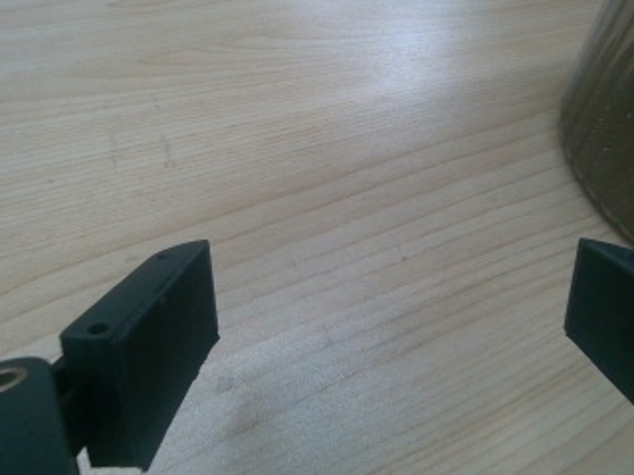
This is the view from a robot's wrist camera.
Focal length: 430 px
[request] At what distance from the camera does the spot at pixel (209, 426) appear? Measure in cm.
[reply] 13.0 cm
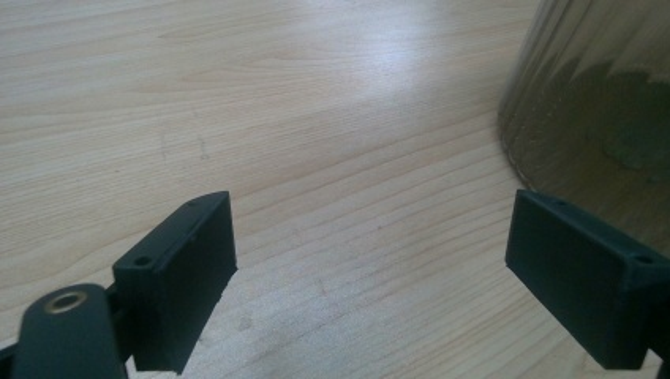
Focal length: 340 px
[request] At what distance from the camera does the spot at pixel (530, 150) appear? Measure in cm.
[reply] 18.0 cm
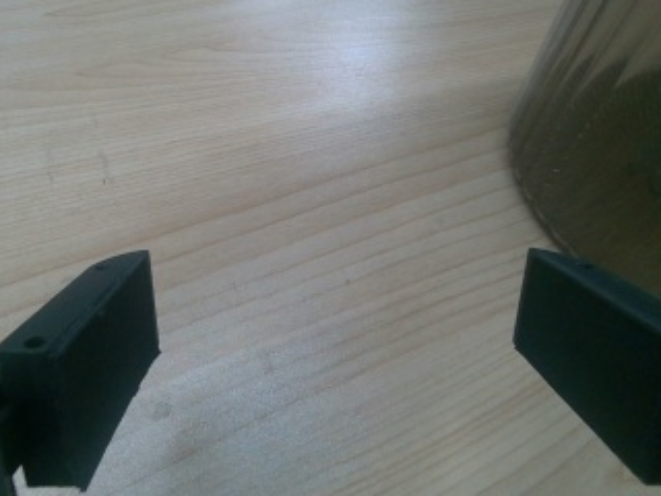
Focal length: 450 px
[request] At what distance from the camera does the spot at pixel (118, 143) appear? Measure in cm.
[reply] 18.2 cm
